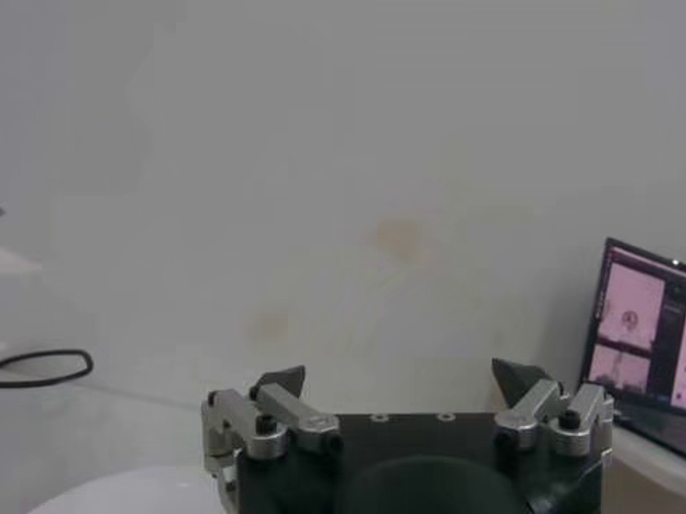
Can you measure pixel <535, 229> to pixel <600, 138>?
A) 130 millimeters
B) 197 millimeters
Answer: B)
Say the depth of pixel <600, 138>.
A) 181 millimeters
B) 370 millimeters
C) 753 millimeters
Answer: C)
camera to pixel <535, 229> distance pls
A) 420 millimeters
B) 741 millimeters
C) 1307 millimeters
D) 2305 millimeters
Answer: B)
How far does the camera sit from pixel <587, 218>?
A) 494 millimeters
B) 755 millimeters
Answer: B)
